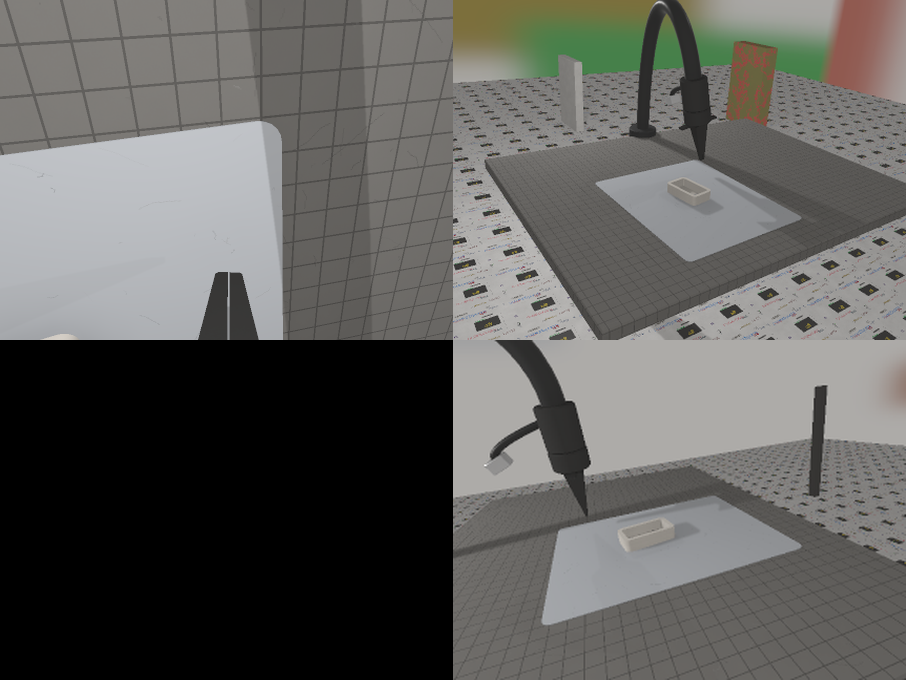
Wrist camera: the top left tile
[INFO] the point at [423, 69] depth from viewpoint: 17.4 centimetres
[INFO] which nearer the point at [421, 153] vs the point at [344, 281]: the point at [421, 153]
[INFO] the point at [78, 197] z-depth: 16.6 centimetres
